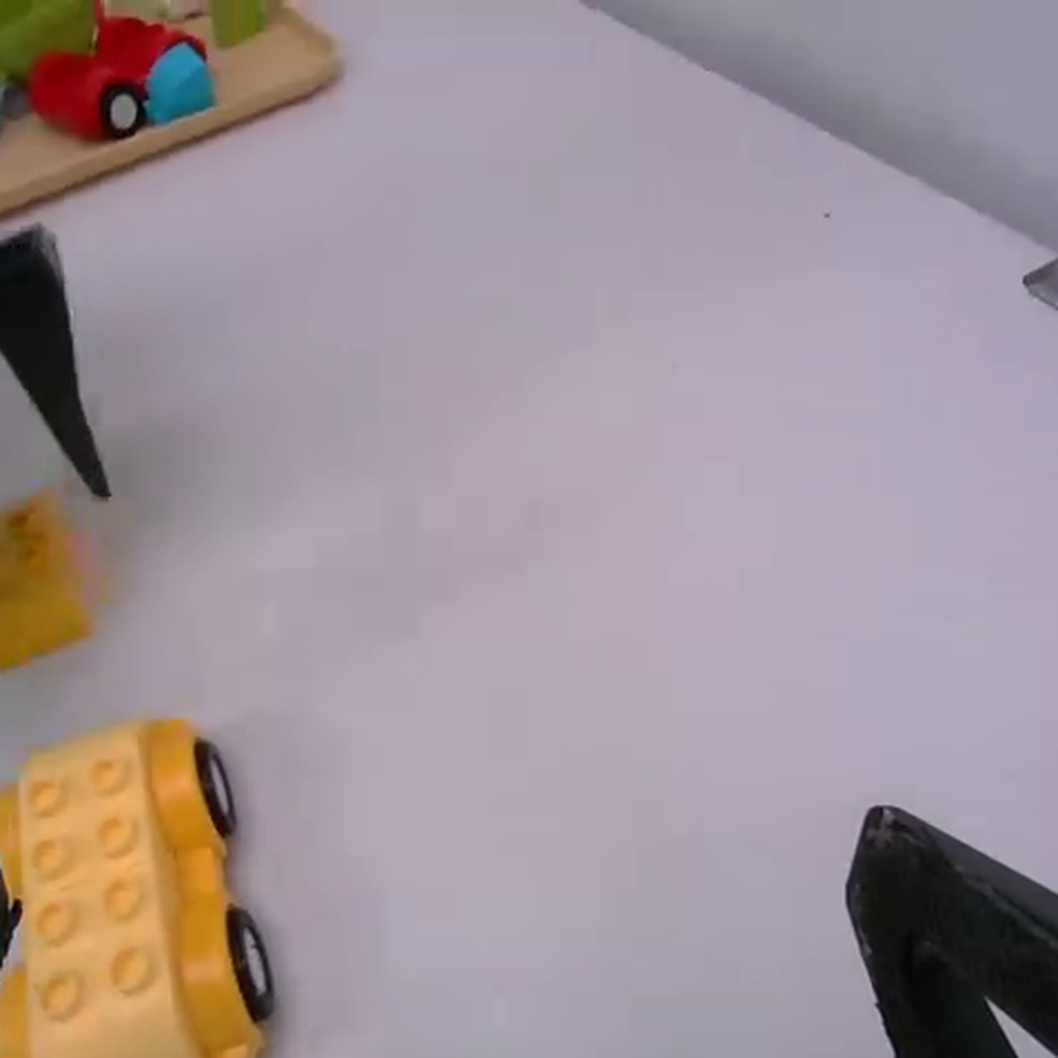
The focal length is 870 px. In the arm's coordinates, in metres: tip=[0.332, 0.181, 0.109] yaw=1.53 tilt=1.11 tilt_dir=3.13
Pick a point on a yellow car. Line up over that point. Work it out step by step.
Yellow car: at (145, 970)
Going straight down, the gripper lands at: (467, 1053)
Error right in the image: about -0.071 m
Error up in the image: about 0.012 m
Image right, in the arm's axes = (cos(yaw), sin(yaw)) = (cos(1.53), sin(1.53)) = (0.041, 0.999)
Image up, in the arm's axes = (-sin(yaw), cos(yaw)) = (-0.999, 0.041)
Move = error right * image right + error up * image up = -0.071 * (0.041, 0.999) + 0.012 * (-0.999, 0.041) = (-0.015, -0.070) m
Goal = tip + move = (0.332, 0.181) + (-0.015, -0.070) = (0.317, 0.111) m
Distance to move = sqrt((-0.015)^2 + (-0.070)^2) = 0.072 m
Lined up already (within 0.02 m)? 0.072 >= 0.02, so no
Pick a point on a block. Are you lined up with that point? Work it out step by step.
Block: at (23, 575)
Going straight down, the gripper lands at: (467, 1053)
Error right in the image: about -0.140 m
Error up in the image: about 0.134 m
Image right, in the arm's axes = (cos(yaw), sin(yaw)) = (cos(1.53), sin(1.53)) = (0.041, 0.999)
Image up, in the arm's axes = (-sin(yaw), cos(yaw)) = (-0.999, 0.041)
Move = error right * image right + error up * image up = -0.140 * (0.041, 0.999) + 0.134 * (-0.999, 0.041) = (-0.140, -0.134) m
Goal = tip + move = (0.332, 0.181) + (-0.140, -0.134) = (0.192, 0.047) m
Distance to move = sqrt((-0.140)^2 + (-0.134)^2) = 0.194 m
Lined up (within 0.02 m)? 0.194 >= 0.02, so no
